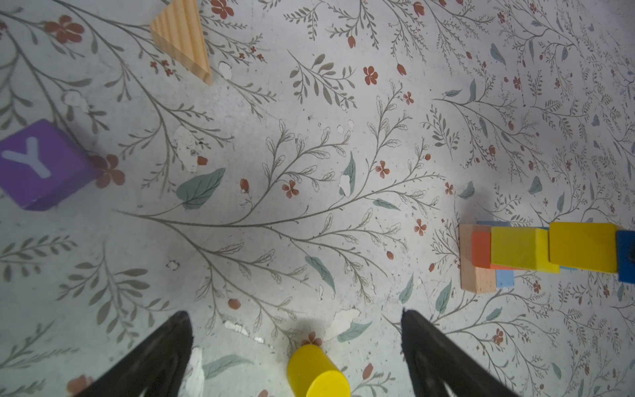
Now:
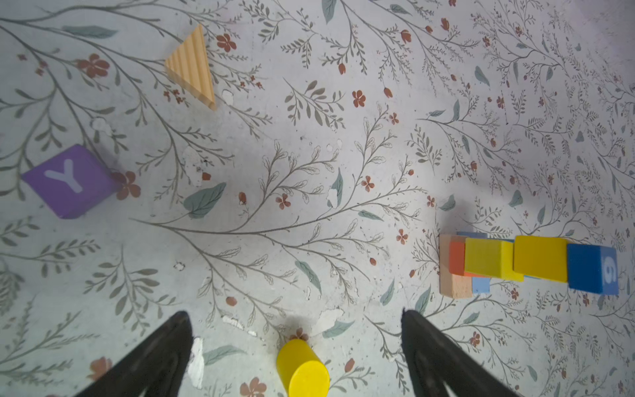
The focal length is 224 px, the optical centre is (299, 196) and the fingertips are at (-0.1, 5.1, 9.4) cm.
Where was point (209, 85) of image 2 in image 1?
[204, 55]
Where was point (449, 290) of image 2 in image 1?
[472, 285]
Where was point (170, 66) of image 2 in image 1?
[157, 29]
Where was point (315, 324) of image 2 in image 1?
[328, 326]
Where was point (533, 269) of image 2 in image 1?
[572, 259]
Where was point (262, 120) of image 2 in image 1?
[265, 97]
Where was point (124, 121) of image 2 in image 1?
[104, 95]
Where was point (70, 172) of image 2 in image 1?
[34, 153]
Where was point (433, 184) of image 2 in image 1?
[451, 169]
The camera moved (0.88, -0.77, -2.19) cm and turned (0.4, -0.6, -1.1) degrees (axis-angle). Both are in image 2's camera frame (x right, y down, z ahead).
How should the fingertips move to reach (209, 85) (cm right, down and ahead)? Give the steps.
Same point in image 1: (204, 55)
Lens distortion: small
Corrected for the turn = (204, 55) rotated by (-0.4, 0.6, 1.1) degrees = (210, 56)
Disparity in y = 56 - 85 = -29 px
Pixels from centre = 56 - 196 = -140 px
Depth = (focal length · move down - pixels from centre · move ahead) / disparity = (224 · (-0.77) - (-140) · (-2.19)) / (-29) = (-172.48 - 306.6) / (-29) = -479.08 / (-29) = 16.5 cm
Right of the camera ≈ -6.6 cm
Down from the camera ≈ -7.6 cm
From the fingertips = (right, down, depth) - fingertips = (-6.6, -7.6, 16.5) - (-0.1, 5.1, 9.4) = (-6.5, -12.7, 7.1) cm
Is that point where the fingertips would close? no
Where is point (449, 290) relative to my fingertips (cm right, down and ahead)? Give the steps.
Same point in image 1: (472, 285)
Lens distortion: small
Corrected for the turn = (472, 285) rotated by (-0.4, 0.6, 1.1) degrees = (474, 291)
Disparity in x = 474 - 449 = 25 px
Pixels from centre = 474 - 299 = 175 px
Depth = (focal length · move right - pixels from centre · move ahead) / disparity = (224 · 0.88 - 175 · (-2.19)) / 25 = (197.12 - (-383.25)) / 25 = 580.37 / 25 = 23.2 cm
Right of the camera ≈ 15.7 cm
Down from the camera ≈ 9.2 cm
From the fingertips = (right, down, depth) - fingertips = (15.7, 9.2, 23.2) - (-0.1, 5.1, 9.4) = (15.8, 4.1, 13.8) cm
Is that point where the fingertips would close? no
